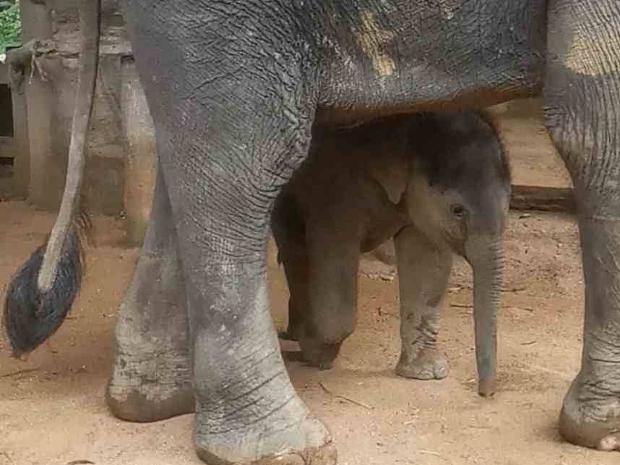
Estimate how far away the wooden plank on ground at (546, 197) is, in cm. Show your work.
Edges: (511, 197), (573, 200)
Real span ~ 26.3 cm
Apparent span = sqrt((573 - 511)**2 + (200 - 197)**2) = 62 px
Focal length ~ 1220 px
Depth = focal length * real span / apparent span = 1220 * 26.3 / 62 = 517.5 cm
